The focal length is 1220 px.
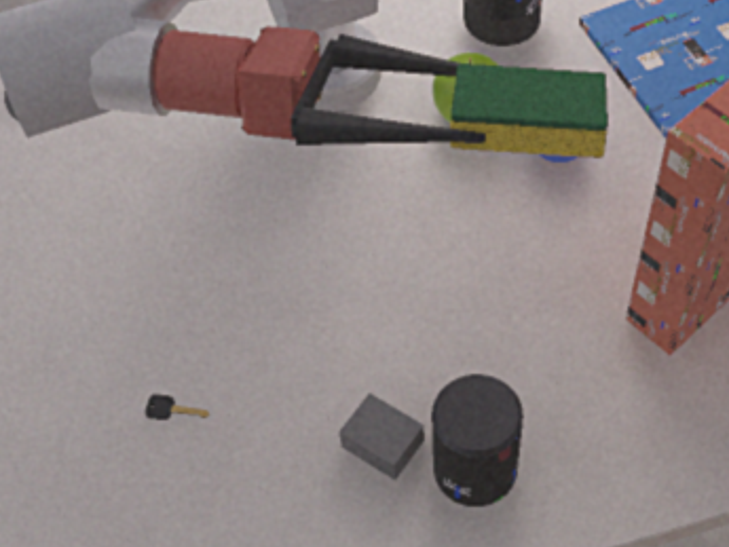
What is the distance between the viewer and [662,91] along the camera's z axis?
4.175 ft

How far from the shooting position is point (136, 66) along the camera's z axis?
0.835m

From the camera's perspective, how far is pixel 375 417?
106.3 cm

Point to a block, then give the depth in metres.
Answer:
(381, 436), 1.053 metres

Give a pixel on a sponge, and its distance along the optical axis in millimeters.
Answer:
(531, 110), 793 millimeters

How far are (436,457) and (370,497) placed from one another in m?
0.083

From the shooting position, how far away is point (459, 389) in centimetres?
98.4

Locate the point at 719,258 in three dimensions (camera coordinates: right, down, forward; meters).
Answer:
(0.303, -0.012, 1.019)

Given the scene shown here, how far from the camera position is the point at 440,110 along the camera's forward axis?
1.247 m

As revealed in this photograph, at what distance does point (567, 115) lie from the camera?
78.8 cm

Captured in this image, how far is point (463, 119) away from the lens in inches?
31.15

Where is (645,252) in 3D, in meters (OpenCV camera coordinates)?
(0.242, -0.018, 1.034)

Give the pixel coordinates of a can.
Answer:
(476,440)

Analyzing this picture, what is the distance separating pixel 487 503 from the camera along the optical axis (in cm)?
103.6
